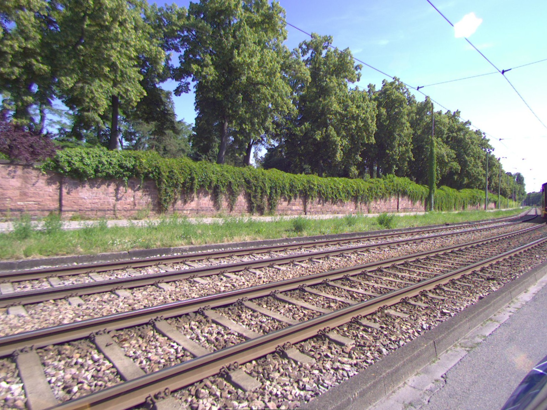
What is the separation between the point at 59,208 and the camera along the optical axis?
13.2 meters

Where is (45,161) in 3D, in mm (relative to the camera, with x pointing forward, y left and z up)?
(12632, 8533, 1554)

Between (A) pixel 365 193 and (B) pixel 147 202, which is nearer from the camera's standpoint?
(B) pixel 147 202

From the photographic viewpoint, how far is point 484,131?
73.5 metres

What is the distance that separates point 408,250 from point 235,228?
5379 millimetres

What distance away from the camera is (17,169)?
1224 centimetres

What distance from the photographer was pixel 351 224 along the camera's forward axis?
49.3 ft

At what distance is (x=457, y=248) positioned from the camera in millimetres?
10984

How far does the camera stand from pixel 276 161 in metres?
67.8

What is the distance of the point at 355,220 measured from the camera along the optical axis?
58.7 ft

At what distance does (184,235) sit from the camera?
9230mm

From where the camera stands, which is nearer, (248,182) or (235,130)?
(248,182)

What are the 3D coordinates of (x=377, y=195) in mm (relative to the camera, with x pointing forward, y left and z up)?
(31400, -9638, 800)

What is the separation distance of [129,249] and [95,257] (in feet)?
2.31

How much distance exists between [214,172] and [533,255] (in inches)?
544

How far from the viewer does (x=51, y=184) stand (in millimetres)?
12937

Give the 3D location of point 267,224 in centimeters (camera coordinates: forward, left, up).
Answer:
(1324, 25, -74)

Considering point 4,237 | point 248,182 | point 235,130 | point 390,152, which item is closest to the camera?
point 4,237

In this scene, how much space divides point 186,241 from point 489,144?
82.0 meters

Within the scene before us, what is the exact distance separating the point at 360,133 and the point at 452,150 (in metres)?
24.9

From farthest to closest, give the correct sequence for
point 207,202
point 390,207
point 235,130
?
point 390,207 → point 235,130 → point 207,202

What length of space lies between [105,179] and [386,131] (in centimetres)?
3302

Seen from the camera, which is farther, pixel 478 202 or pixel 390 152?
pixel 478 202
